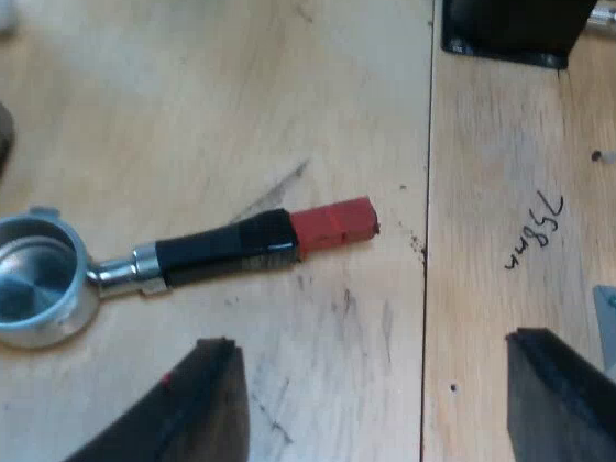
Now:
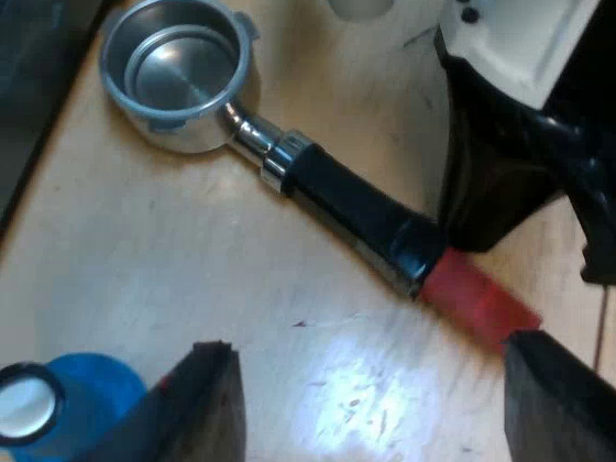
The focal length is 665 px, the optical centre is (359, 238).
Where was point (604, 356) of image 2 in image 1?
out of view
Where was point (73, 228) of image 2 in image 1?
out of view
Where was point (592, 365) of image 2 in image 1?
out of view
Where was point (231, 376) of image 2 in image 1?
on the gripper
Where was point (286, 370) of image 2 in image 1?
out of view
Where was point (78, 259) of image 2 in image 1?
out of view
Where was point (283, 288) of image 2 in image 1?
hidden
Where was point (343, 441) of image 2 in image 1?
out of view
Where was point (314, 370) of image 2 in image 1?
out of view
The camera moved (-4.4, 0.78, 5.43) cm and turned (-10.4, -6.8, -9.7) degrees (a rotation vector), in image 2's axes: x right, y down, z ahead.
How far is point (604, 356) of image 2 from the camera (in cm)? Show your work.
Match in image 1: out of view, so can't triangulate
Depth by eye ~ 28.4 cm
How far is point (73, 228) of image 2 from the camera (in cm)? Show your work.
Match in image 1: out of view, so can't triangulate
Depth by eye ~ 27.9 cm
